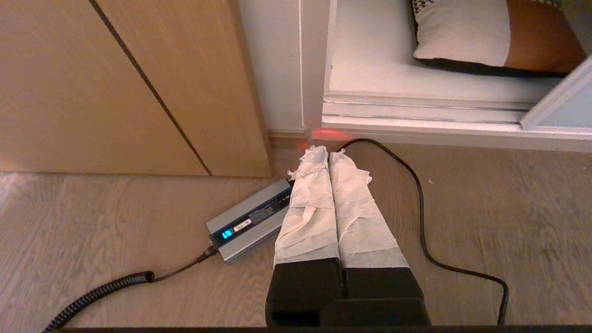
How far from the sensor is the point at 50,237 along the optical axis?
745 millimetres

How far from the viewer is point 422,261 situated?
0.699 m

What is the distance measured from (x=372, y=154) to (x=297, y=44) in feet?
1.298

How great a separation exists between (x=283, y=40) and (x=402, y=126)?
1.342 feet

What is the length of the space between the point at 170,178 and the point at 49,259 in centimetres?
33.3

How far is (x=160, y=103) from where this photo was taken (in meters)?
0.518

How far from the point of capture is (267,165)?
2.381 feet

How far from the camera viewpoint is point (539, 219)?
737 mm

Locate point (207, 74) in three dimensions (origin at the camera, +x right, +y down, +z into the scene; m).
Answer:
(-0.131, -0.144, 0.453)

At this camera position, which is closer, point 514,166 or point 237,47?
point 237,47

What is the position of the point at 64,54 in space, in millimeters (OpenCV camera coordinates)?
(-326, -163, 424)

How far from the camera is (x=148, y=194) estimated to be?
2.573 ft

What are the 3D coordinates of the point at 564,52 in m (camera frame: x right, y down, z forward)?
(0.663, -0.289, 0.732)

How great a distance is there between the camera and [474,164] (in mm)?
807

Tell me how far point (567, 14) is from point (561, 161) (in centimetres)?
47.9

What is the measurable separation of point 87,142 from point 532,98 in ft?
3.616

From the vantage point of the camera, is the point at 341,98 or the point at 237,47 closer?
the point at 237,47

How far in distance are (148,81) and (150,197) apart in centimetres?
40.2

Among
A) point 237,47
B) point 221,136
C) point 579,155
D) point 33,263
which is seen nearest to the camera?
point 237,47

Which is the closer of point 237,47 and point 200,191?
point 237,47

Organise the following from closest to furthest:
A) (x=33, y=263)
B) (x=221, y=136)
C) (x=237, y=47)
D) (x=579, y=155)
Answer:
(x=237, y=47)
(x=221, y=136)
(x=33, y=263)
(x=579, y=155)

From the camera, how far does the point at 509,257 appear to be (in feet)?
2.294

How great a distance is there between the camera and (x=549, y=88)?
808mm
